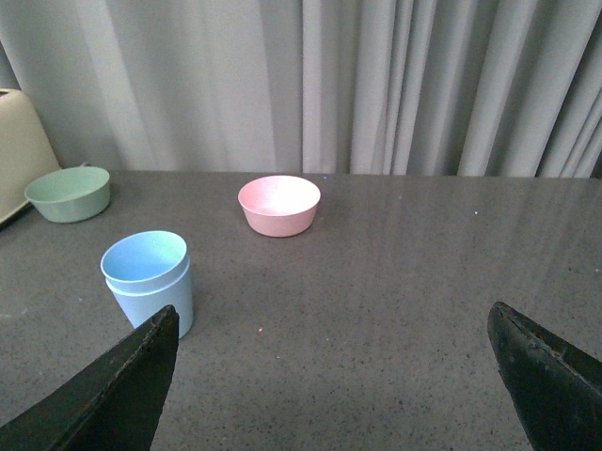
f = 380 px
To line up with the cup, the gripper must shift left.
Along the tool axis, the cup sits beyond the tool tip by twenty-four centimetres.
